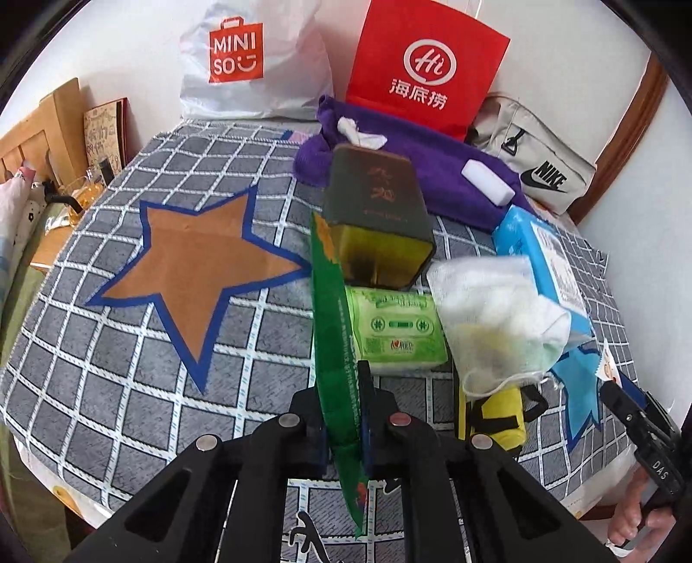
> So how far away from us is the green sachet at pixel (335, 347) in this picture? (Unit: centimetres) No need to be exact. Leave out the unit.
8
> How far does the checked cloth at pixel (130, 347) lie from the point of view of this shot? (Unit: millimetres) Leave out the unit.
144
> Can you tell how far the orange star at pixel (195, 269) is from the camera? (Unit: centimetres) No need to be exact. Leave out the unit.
19
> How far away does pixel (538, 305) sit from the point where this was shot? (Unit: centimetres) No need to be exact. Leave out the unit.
16
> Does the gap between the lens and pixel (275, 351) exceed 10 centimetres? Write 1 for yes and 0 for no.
1
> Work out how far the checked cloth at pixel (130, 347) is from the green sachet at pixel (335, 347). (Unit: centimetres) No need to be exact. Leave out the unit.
16
